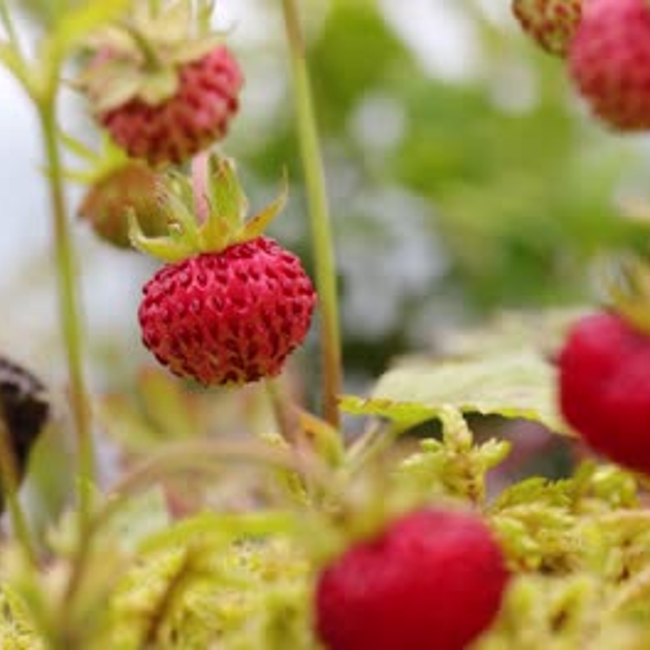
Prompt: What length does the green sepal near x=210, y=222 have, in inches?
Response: 0.5 in

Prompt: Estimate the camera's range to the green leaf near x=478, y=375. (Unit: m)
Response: 0.222 m

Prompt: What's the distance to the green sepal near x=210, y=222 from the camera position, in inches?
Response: 7.5 in

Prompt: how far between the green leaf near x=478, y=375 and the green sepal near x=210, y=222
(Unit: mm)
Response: 39 mm

